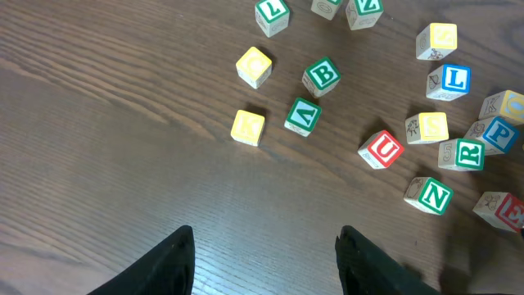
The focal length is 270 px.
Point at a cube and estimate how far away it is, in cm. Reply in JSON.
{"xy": [428, 195], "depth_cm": 27.4}
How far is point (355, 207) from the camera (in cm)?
30.3
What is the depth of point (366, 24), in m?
0.321
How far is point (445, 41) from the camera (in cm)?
29.4
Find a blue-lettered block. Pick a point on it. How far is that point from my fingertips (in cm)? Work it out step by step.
Where the fingertips would meet: pixel (261, 241), depth ≈ 9.5 cm
Blue-lettered block: pixel (450, 78), depth ≈ 28.8 cm
Forward = object depth - fingertip depth = 28.8 - 9.5 = 19.3 cm
Right of the fingertips ≈ 20.5 cm
Down from the fingertips ≈ -11.0 cm
Total distance = sqrt(forward^2 + right^2 + down^2) = sqrt(19.3^2 + 20.5^2 + (-11.0)^2) = 30.2 cm
